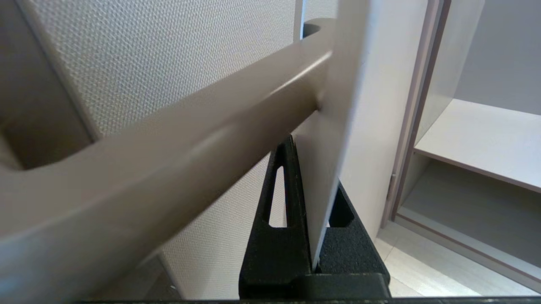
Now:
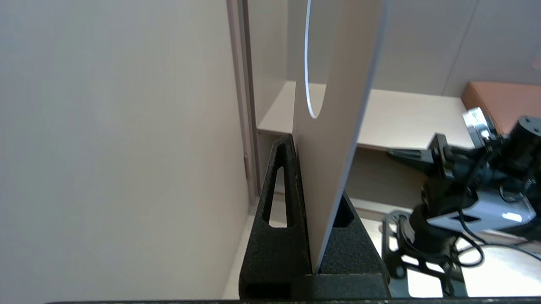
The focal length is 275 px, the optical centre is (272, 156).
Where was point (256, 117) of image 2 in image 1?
[417, 135]
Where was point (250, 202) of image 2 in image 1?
[380, 224]
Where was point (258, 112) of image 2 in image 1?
[420, 130]
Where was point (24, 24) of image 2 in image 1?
[299, 18]
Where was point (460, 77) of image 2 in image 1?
out of view
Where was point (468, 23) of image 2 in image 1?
out of view
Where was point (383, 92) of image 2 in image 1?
out of view
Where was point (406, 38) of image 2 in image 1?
out of view
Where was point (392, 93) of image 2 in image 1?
out of view
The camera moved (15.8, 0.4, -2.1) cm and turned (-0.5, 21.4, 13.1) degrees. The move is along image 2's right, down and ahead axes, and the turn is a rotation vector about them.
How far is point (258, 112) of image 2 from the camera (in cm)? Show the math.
Match in image 1: (420, 130)
Lens distortion: small
Corrected for the turn = (420, 130) rotated by (0.5, -21.4, -13.1) degrees = (298, 112)
Parallax in x = 298 - 258 = 40 px
Pixels from centre = 298 - 272 = 26 px
Depth = (focal length * move right - pixels from centre * move ahead) / parallax = (275 * 15.8 - 26 * (-2.1)) / 40 = (4345 - (-54.6)) / 40 = 4399.6 / 40 = 110.0 cm
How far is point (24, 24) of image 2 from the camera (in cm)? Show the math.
Match in image 1: (299, 18)
Lens distortion: small
Corrected for the turn = (299, 18) rotated by (0.5, -21.4, -13.1) degrees = (160, 17)
Parallax in x = 160 - 24 = 136 px
Pixels from centre = 160 - 272 = -112 px
Depth = (focal length * move right - pixels from centre * move ahead) / parallax = (275 * 15.8 - (-112) * (-2.1)) / 136 = (4345 - 235.2) / 136 = 4109.8 / 136 = 30.2 cm
